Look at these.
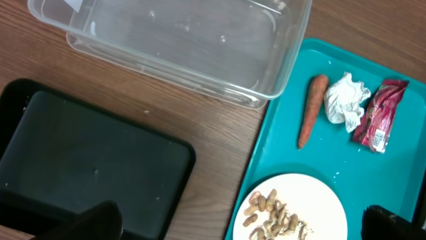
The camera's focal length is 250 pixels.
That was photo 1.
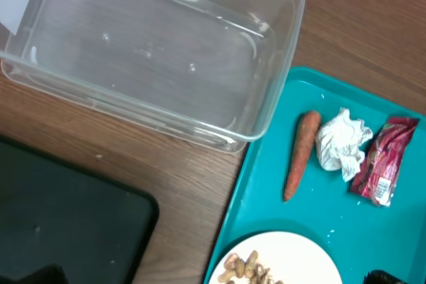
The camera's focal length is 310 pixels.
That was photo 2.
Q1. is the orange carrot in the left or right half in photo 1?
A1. right

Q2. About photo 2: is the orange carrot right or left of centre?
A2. right

